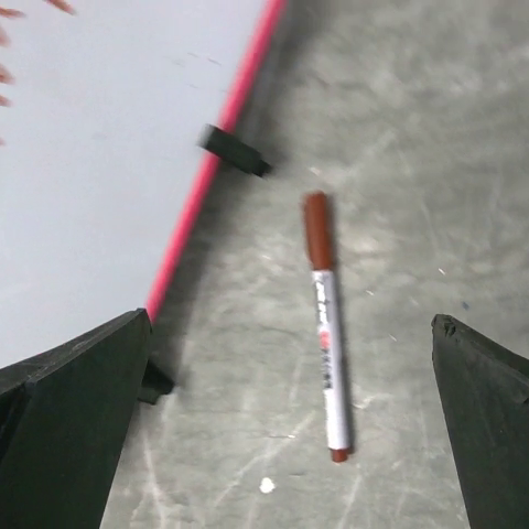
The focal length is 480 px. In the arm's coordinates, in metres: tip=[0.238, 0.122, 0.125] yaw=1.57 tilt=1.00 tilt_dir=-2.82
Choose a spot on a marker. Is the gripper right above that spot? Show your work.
Marker: at (315, 201)
Going straight down, the gripper lands at: (389, 308)
Error right in the picture ≈ -0.036 m
Error up in the picture ≈ 0.056 m
Picture right, in the arm's axes = (cos(yaw), sin(yaw)) = (cos(1.57), sin(1.57)) = (0.001, 1.000)
Picture up, in the arm's axes = (-sin(yaw), cos(yaw)) = (-1.000, 0.001)
Move = error right * picture right + error up * picture up = -0.036 * (0.001, 1.000) + 0.056 * (-1.000, 0.001) = (-0.056, -0.036) m
Goal = tip + move = (0.238, 0.122) + (-0.056, -0.036) = (0.182, 0.086) m
Length of the move = sqrt((-0.056)^2 + (-0.036)^2) = 0.067 m
Lined up (within 0.02 m)? 0.067 >= 0.02, so no
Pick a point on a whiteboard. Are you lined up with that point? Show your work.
Whiteboard: at (23, 109)
Going straight down, the gripper lands at: (389, 308)
Error right in the picture ≈ -0.163 m
Error up in the picture ≈ 0.102 m
Picture right, in the arm's axes = (cos(yaw), sin(yaw)) = (cos(1.57), sin(1.57)) = (0.001, 1.000)
Picture up, in the arm's axes = (-sin(yaw), cos(yaw)) = (-1.000, 0.001)
Move = error right * picture right + error up * picture up = -0.163 * (0.001, 1.000) + 0.102 * (-1.000, 0.001) = (-0.102, -0.163) m
Goal = tip + move = (0.238, 0.122) + (-0.102, -0.163) = (0.136, -0.041) m
Length of the move = sqrt((-0.102)^2 + (-0.163)^2) = 0.192 m
Lined up (within 0.02 m)? 0.192 >= 0.02, so no
